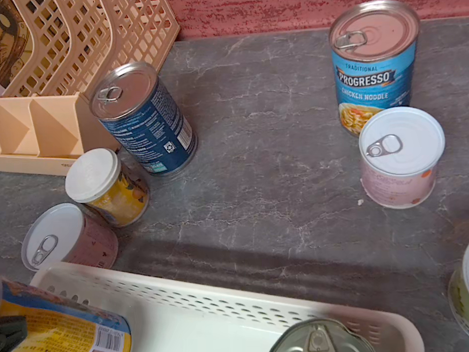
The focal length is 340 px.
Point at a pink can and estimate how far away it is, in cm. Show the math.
Position in the image: (402, 135)
Edge pixels: (362, 158), (439, 158)
Apparent size = 439 - 362 = 77 px
Real size: about 6.7 cm
Depth = focal length * real size / apparent size = 340 * 6.7 / 77 = 29.6 cm
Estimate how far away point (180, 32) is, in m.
0.641
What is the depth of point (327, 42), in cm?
50.8
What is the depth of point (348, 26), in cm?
34.3
